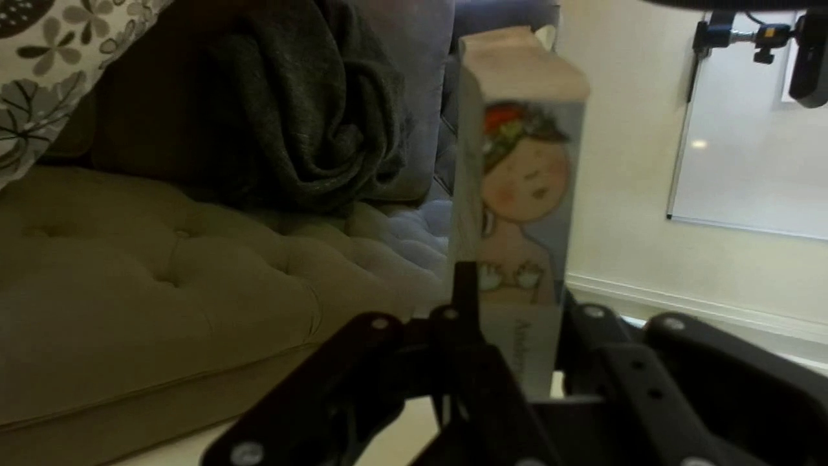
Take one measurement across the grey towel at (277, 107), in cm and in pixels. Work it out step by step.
True size ≈ 30.6 cm
Opposite edges: (207, 107), (403, 107)
Size in pixels = 403 - 207 = 196 px
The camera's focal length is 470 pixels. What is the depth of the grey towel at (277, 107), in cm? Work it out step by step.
Depth = focal length × true size / size in pixels = 470 × 30.6 / 196 = 73.4 cm
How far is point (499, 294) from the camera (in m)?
0.123
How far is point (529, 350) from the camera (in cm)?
12.9
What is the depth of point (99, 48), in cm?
44.1
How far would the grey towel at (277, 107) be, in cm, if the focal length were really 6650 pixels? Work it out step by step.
Depth = focal length × true size / size in pixels = 6650 × 30.6 / 196 = 1038.2 cm
